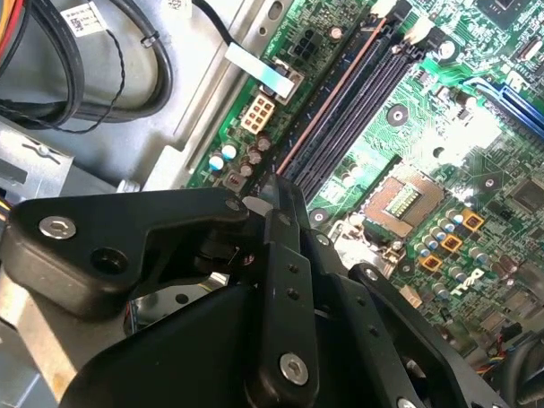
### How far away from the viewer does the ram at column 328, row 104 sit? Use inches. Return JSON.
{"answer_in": 7.3}

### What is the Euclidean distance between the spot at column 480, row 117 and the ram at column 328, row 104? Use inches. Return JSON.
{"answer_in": 3.5}

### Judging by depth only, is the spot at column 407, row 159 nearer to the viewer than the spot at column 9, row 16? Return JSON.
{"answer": false}

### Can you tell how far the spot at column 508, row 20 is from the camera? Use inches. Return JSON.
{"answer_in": 7.0}

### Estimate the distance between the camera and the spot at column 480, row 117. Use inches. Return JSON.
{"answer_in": 7.8}

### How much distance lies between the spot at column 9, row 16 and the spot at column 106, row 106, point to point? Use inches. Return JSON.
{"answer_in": 2.4}

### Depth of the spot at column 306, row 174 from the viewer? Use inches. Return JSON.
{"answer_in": 8.1}

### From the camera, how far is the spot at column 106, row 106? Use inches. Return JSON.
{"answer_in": 7.7}

